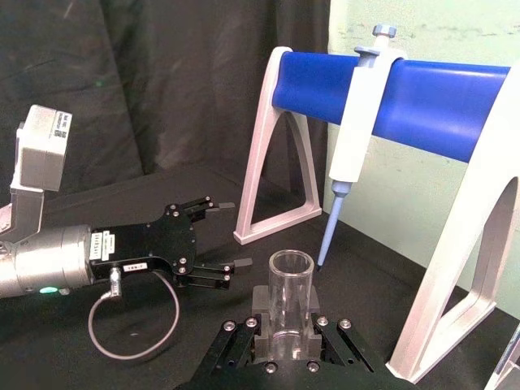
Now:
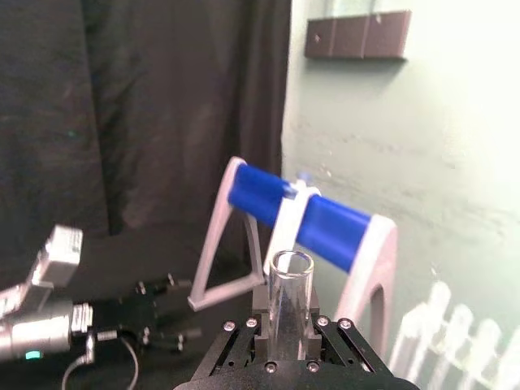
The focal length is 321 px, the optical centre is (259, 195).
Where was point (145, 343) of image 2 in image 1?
[183, 273]
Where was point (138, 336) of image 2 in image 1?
[173, 266]
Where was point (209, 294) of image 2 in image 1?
[256, 227]
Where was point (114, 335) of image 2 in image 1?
[144, 267]
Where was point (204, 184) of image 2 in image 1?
[240, 112]
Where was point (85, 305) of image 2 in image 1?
[106, 232]
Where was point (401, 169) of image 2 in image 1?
[495, 58]
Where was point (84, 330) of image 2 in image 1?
[106, 259]
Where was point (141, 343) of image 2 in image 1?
[178, 274]
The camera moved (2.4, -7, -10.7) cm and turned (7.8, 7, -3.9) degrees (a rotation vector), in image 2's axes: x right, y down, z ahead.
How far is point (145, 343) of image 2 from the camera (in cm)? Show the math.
Same point in image 1: (183, 273)
Lens distortion: small
Corrected for the turn = (183, 273) rotated by (-7.8, -7, 3.9) degrees = (128, 318)
Disparity in y = 318 - 343 = -25 px
Pixels from centre = 318 - 195 = 123 px
Depth = (focal length * move down - pixels from centre * move ahead) / disparity = (321 * (-7) - 123 * (-10.7)) / (-25) = (-2247 - (-1316.1)) / (-25) = -930.9 / (-25) = 37.2 cm
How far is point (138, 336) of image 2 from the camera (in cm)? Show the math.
Same point in image 1: (173, 266)
Lens distortion: small
Corrected for the turn = (173, 266) rotated by (-7.8, -7, 3.9) degrees = (118, 310)
Disparity in y = 310 - 336 = -26 px
Pixels from centre = 310 - 195 = 115 px
Depth = (focal length * move down - pixels from centre * move ahead) / disparity = (321 * (-7) - 115 * (-10.7)) / (-26) = (-2247 - (-1230.5)) / (-26) = -1016.5 / (-26) = 39.1 cm
